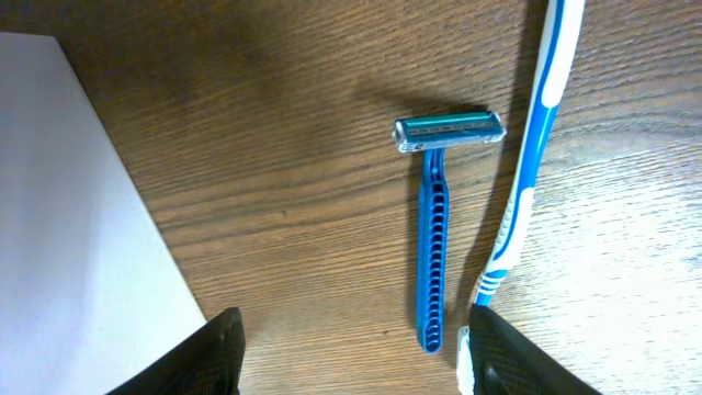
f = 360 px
The Euclidean distance from the gripper fingertips to the toothbrush at <552, 59> is 115 mm.
